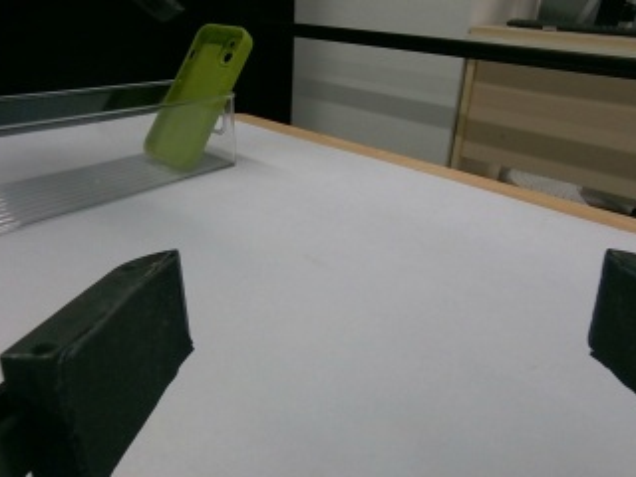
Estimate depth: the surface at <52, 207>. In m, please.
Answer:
0.349
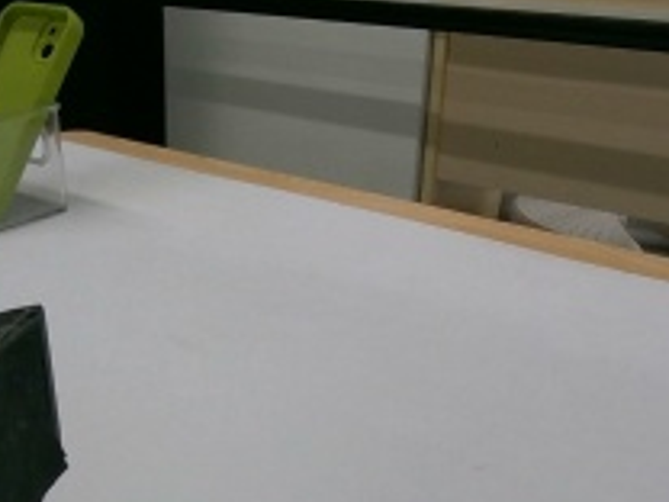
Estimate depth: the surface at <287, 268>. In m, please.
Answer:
0.411
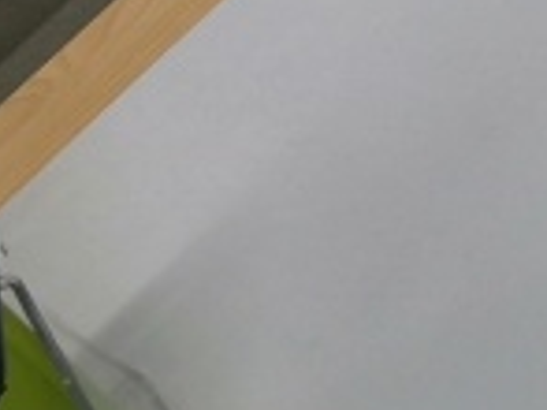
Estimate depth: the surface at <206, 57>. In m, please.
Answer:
0.366
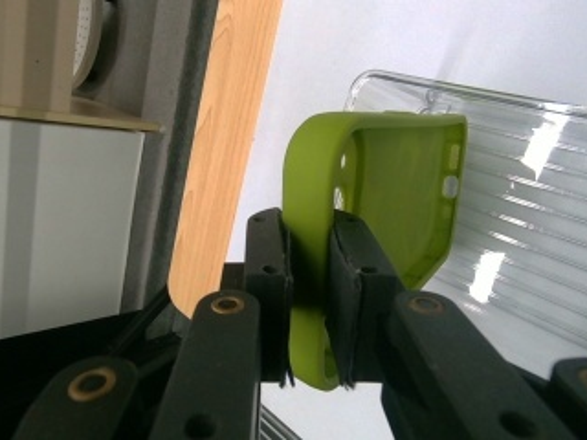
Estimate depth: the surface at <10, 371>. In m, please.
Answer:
0.945
